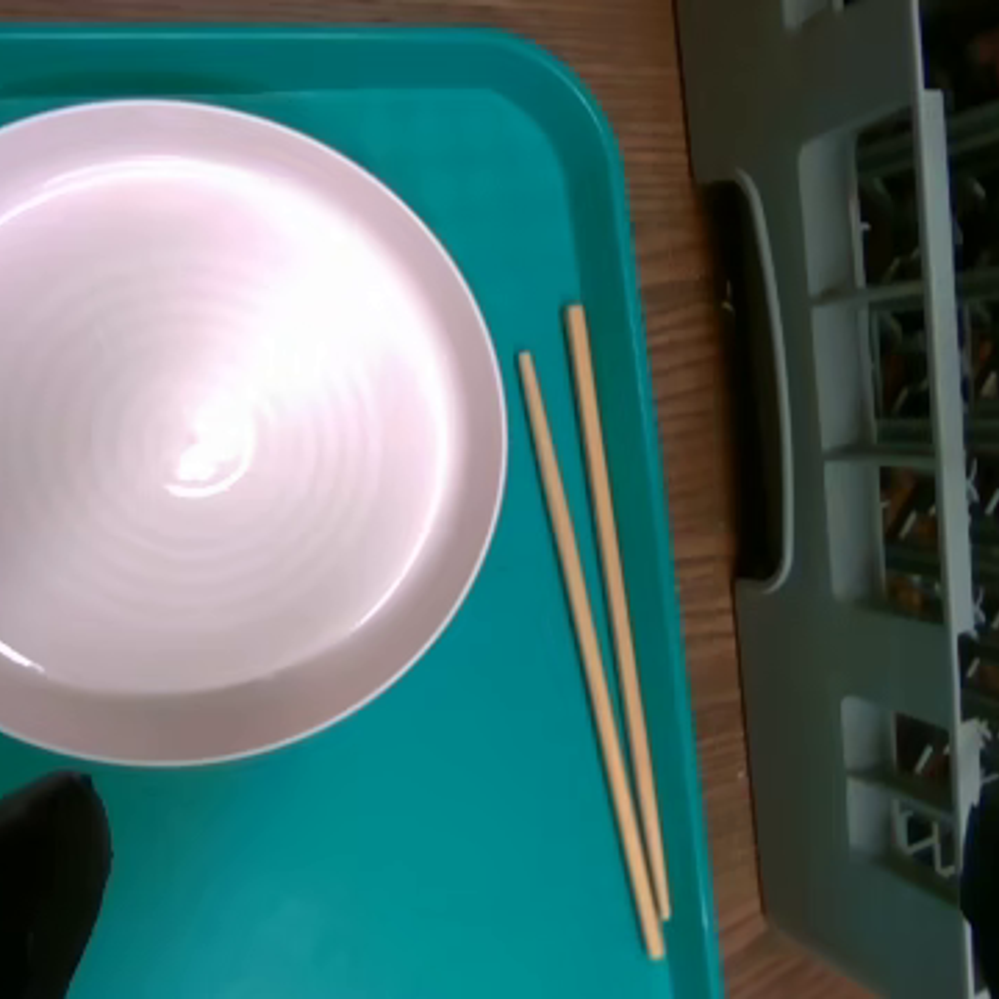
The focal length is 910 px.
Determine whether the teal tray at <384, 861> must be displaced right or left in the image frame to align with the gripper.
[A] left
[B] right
[B]
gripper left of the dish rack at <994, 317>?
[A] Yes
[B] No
[A]
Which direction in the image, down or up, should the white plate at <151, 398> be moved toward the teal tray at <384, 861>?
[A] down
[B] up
[A]
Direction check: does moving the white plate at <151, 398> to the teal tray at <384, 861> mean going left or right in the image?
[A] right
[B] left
[A]
